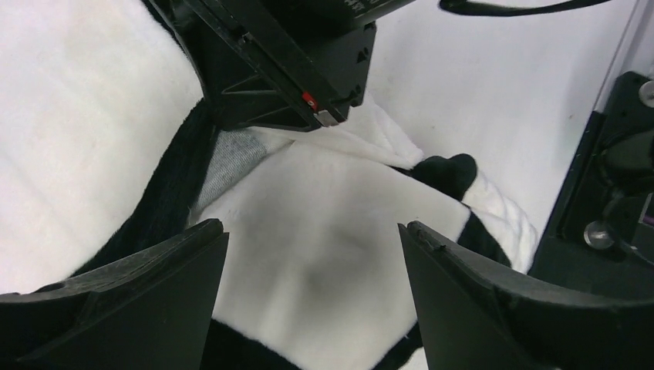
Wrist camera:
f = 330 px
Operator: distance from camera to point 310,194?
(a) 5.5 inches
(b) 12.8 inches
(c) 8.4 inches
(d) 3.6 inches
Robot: c
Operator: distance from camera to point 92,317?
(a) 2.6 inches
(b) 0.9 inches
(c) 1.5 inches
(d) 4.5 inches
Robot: a
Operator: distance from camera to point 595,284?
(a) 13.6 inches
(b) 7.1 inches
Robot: a
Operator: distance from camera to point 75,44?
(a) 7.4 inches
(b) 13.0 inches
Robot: a
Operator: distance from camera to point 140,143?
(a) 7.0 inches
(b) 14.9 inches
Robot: a
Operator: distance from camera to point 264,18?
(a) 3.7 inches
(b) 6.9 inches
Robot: a
